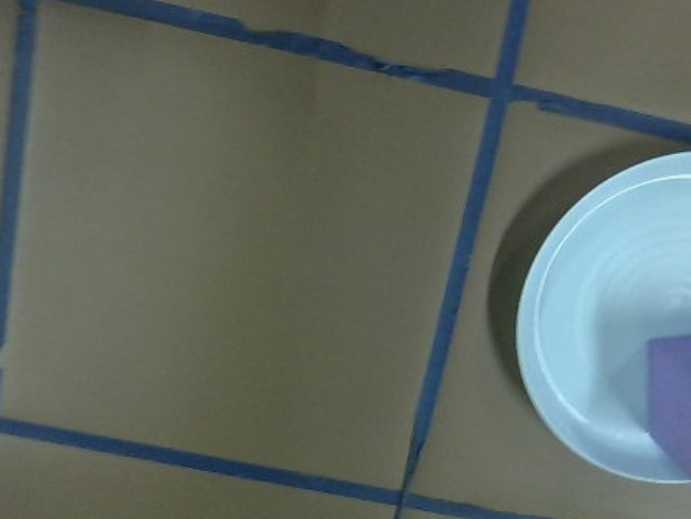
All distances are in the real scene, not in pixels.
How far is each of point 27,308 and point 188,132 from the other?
0.441 feet

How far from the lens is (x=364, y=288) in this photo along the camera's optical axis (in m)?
0.397

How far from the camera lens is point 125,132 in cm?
38.4

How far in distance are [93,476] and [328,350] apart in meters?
0.159

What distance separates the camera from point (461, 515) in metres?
0.423

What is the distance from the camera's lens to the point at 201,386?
41.0cm

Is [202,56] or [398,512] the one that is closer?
[202,56]

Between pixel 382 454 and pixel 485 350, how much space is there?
8.6 centimetres

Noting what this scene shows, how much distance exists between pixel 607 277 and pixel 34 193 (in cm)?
31.3

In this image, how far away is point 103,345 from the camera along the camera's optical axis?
0.407m

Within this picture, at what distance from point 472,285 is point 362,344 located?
70mm

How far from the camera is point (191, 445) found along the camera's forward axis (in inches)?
16.45

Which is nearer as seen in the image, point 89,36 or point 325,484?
point 89,36

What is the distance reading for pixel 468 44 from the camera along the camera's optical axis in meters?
0.371

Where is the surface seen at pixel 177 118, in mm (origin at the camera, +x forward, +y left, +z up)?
(381, 87, 73)

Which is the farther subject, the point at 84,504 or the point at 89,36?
the point at 84,504

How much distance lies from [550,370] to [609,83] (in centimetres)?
15.9

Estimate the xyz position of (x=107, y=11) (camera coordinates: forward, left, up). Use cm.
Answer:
(37.2, 11.9, 12.5)

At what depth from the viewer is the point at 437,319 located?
0.400 m

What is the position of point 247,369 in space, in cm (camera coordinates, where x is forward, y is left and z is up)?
(40.8, 5.5, -6.2)

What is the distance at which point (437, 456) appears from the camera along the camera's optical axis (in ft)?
1.365
